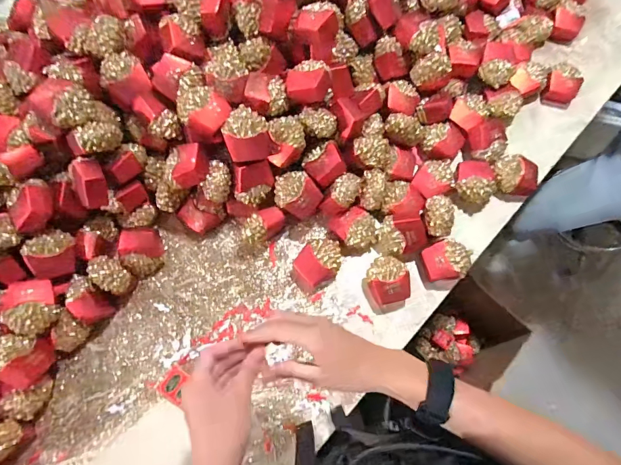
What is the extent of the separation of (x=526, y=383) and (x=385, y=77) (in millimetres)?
1210

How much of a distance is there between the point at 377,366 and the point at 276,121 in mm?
433

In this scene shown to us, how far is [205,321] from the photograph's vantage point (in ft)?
2.134

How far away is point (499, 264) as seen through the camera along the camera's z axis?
139.5 cm

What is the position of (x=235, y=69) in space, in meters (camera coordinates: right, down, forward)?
(-0.127, -0.277, 0.644)

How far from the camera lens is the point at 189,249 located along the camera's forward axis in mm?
688

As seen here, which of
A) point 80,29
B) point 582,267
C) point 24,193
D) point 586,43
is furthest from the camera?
point 582,267

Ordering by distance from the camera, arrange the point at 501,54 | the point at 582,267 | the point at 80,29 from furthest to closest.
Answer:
1. the point at 582,267
2. the point at 501,54
3. the point at 80,29

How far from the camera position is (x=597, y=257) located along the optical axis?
119.9 cm

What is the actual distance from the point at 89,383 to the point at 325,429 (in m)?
0.393

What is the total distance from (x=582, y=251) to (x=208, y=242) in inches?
47.27

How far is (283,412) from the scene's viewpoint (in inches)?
24.07

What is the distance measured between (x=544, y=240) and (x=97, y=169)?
1346 mm

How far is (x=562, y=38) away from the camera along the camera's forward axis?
803mm

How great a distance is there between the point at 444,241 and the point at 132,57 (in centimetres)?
61.2

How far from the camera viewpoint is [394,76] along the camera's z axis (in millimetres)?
729

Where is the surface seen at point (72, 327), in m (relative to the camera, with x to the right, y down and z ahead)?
(-0.389, 0.155, 0.617)

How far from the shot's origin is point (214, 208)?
26.65 inches

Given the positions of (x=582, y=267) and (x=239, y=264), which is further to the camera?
(x=582, y=267)

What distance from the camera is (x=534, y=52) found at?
824 mm

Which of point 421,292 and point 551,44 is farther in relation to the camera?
point 551,44

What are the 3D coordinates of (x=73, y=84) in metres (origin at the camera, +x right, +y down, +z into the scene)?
(-0.371, -0.231, 0.591)

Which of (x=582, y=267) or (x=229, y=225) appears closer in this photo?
(x=229, y=225)
